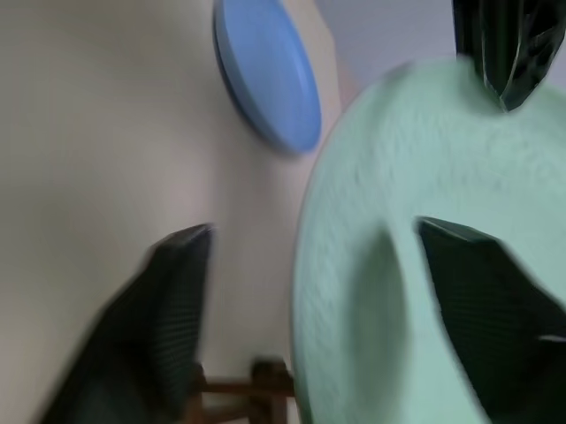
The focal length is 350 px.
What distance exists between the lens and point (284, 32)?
1.356 feet

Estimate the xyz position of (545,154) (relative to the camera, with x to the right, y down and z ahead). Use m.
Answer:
(0.113, -0.024, 0.146)

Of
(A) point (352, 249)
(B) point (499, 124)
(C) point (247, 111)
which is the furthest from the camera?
(C) point (247, 111)

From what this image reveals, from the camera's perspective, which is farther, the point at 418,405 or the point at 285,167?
the point at 285,167

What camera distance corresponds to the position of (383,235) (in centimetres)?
11.5

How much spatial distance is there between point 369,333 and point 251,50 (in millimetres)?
310

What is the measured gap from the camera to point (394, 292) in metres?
0.114

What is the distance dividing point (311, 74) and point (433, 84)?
33.7 cm

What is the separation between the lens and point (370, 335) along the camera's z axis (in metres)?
0.104

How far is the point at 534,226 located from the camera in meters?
0.161

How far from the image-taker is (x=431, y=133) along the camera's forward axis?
134 millimetres

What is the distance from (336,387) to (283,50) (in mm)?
402

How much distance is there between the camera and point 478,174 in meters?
0.145

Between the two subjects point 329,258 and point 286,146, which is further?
point 286,146

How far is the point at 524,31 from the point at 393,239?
0.084 meters

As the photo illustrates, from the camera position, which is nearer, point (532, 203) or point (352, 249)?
point (352, 249)

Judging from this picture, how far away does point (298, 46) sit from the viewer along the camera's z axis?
426 millimetres

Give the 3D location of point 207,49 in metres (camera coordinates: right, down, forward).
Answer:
(-0.058, -0.133, 0.284)

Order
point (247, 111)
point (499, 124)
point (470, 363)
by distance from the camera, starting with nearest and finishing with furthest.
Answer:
1. point (470, 363)
2. point (499, 124)
3. point (247, 111)

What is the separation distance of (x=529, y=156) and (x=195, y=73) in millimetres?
223

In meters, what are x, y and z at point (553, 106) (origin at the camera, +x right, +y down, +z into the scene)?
(0.119, -0.045, 0.149)

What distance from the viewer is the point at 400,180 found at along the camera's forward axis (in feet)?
0.419
